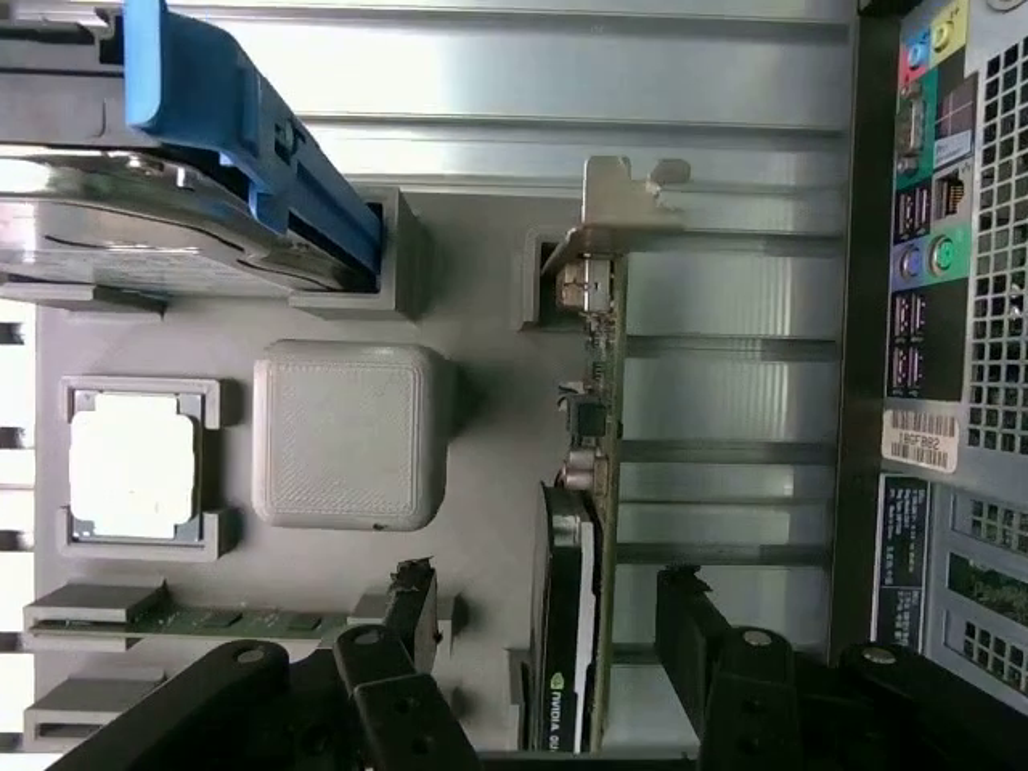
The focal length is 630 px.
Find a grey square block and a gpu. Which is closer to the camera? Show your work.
Grey square block: pixel (346, 434), depth ≈ 9.4 cm
Gpu: pixel (575, 546), depth ≈ 16.1 cm
Comparison: 9.4 < 16.1
Closer to the camera: grey square block
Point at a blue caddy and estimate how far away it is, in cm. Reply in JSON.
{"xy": [227, 146], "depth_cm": 8.6}
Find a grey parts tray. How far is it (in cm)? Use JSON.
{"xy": [481, 482], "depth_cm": 23.7}
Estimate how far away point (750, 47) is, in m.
0.23
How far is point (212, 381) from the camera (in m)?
0.22
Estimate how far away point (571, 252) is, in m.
0.15
